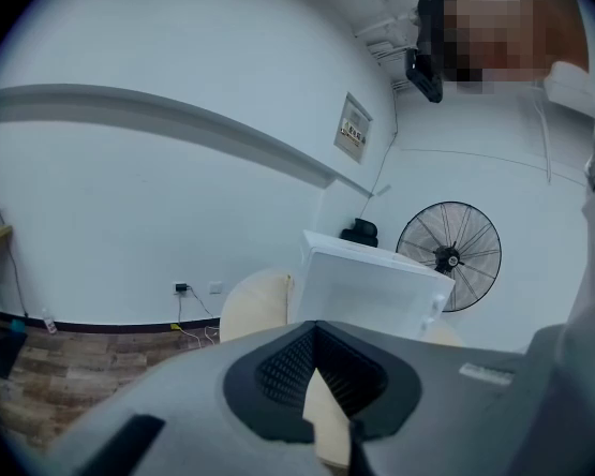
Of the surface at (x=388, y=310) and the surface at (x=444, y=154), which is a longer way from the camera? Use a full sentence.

As for the surface at (x=388, y=310) and the surface at (x=444, y=154), the farther away is the surface at (x=444, y=154).

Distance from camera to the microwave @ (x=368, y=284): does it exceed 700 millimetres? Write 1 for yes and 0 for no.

0

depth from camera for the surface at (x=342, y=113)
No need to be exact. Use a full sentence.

The surface at (x=342, y=113) sits 1198 millimetres from the camera.

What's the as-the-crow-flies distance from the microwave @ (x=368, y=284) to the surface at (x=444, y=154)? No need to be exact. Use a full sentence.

The estimated distance from the surface at (x=444, y=154) to the microwave @ (x=368, y=284) is 1887 millimetres.

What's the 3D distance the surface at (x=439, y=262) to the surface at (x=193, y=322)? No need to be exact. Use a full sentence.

In the real scene, the surface at (x=439, y=262) and the surface at (x=193, y=322) are separated by 1884 millimetres, point to point.

